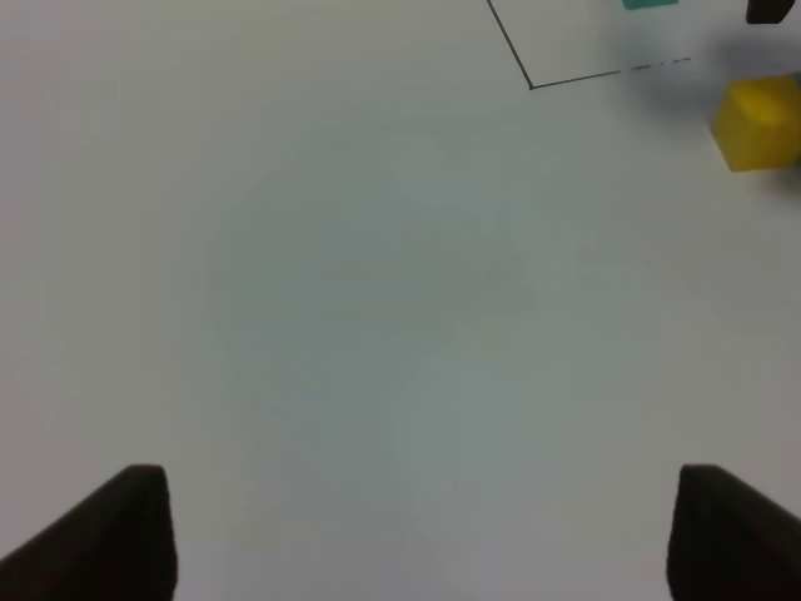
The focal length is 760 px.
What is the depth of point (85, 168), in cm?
49.5
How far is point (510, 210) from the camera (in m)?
0.469
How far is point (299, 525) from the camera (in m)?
0.342
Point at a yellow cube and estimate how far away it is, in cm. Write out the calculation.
Position in the image: (757, 122)
Opposite edges: (753, 78), (760, 169)
Span in pixels = √((760 − 753)² + (169 − 78)²) = 91 px
Real span ≈ 5.7 cm
Distance = focal length × real span ÷ span in pixels = 760 × 5.7 ÷ 91 = 47.6 cm
